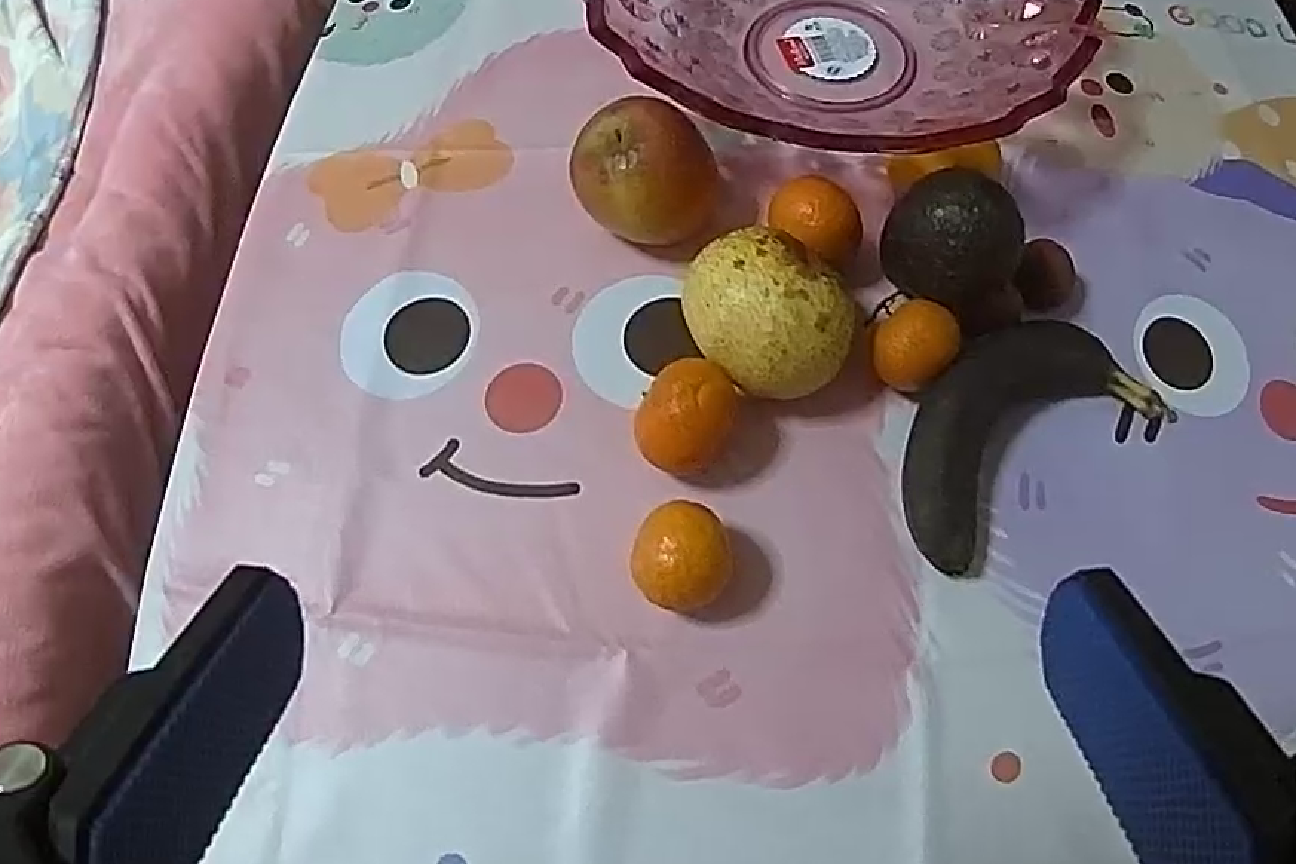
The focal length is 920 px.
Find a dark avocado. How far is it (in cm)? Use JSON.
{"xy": [950, 236], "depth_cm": 35.0}
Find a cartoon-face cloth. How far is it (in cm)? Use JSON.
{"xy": [365, 190], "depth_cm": 46.4}
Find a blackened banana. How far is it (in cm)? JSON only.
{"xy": [1041, 364], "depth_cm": 37.2}
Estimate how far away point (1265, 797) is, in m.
0.063
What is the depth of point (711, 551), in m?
0.328
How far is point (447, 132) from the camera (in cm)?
48.2
